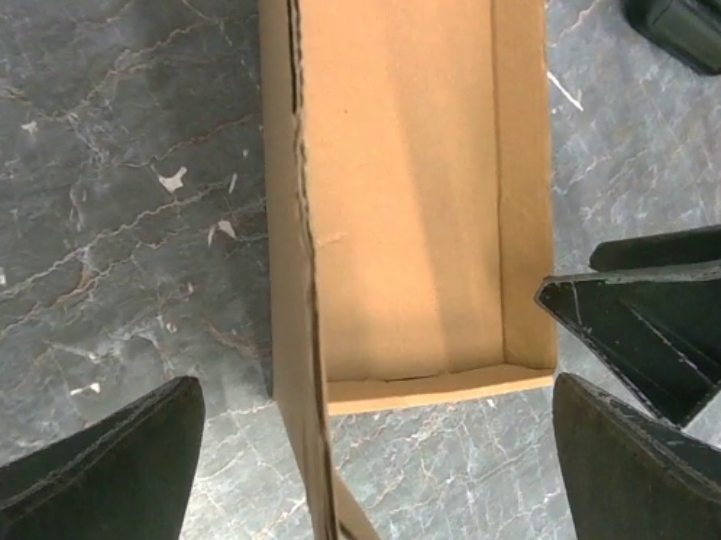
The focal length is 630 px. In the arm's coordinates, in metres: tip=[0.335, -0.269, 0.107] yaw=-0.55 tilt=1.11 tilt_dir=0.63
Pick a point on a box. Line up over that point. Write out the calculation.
Box: pixel (406, 71)
Where the gripper would land: (215, 385)
Offset right in the picture: about 0.085 m
Offset up in the picture: about 0.140 m
Picture right, in the arm's axes = (cos(yaw), sin(yaw)) = (cos(-0.55), sin(-0.55)) = (0.853, -0.523)
Picture up, in the arm's axes = (-sin(yaw), cos(yaw)) = (0.523, 0.853)
Move = offset right * picture right + offset up * picture up = 0.085 * (0.853, -0.523) + 0.140 * (0.523, 0.853) = (0.146, 0.075) m
New position = tip + move = (0.335, -0.269) + (0.146, 0.075) = (0.481, -0.194) m
Length of the move = sqrt(0.146^2 + 0.075^2) = 0.164 m
Already lined up (within 0.02 m)? 0.164 >= 0.02, so no
